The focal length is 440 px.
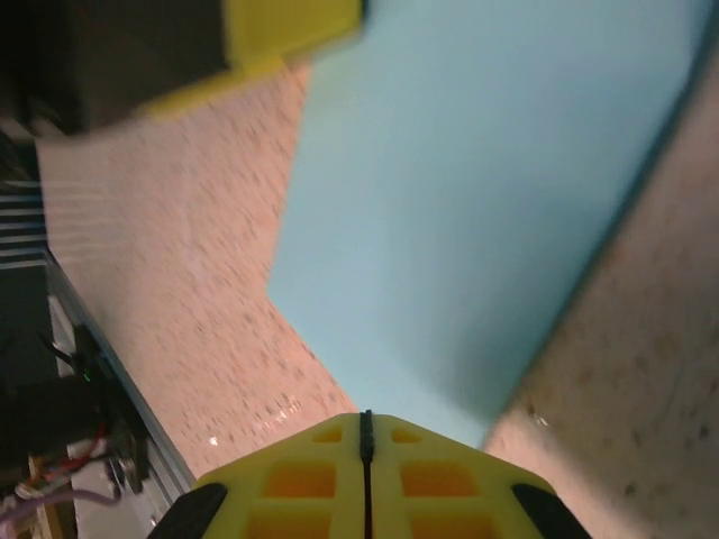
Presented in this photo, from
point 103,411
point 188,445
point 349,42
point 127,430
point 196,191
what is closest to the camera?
point 349,42

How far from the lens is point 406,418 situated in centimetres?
12.5

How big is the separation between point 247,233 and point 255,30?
3.71 inches

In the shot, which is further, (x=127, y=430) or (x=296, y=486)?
(x=127, y=430)

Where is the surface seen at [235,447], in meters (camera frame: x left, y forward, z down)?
(0.063, 0.218, 0.087)

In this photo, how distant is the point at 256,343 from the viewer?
18.5 cm

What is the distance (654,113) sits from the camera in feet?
0.233

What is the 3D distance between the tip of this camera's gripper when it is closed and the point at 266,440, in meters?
0.113

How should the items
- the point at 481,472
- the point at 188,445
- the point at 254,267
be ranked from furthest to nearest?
the point at 188,445
the point at 254,267
the point at 481,472

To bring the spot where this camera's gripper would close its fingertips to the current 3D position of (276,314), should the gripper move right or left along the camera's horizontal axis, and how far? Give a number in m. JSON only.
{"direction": "left", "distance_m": 0.034}

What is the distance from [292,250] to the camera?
154 mm

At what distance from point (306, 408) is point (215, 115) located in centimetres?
12.4

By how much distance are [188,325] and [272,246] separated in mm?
106

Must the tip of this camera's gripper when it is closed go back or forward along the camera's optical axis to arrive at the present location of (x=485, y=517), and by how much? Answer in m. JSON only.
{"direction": "back", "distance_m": 0.037}

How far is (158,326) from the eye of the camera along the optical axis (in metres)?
0.279

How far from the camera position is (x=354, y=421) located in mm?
85

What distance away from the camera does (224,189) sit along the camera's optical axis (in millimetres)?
186

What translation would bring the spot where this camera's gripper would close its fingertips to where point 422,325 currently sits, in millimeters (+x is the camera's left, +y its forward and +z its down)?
(-15, 22, -21)

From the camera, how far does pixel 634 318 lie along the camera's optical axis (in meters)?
0.078

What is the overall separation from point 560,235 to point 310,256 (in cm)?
8.3

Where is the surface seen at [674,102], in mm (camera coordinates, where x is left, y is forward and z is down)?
(-50, 69, -27)

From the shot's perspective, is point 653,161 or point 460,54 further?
point 460,54

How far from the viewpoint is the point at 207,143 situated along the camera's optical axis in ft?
0.626

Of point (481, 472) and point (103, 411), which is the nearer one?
point (481, 472)

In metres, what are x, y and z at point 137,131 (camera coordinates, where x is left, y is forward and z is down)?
(0.132, 0.257, -0.084)

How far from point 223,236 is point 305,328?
2.59 inches
